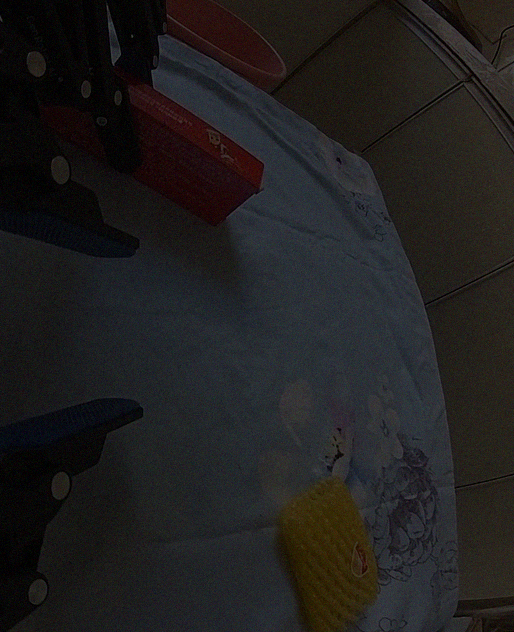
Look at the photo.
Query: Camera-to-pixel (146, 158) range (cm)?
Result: 17.7
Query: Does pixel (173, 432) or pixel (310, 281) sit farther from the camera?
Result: pixel (310, 281)
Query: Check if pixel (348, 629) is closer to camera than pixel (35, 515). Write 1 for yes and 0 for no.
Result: 0
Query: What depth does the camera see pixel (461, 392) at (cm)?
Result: 67.0
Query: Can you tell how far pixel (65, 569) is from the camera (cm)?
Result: 9.4
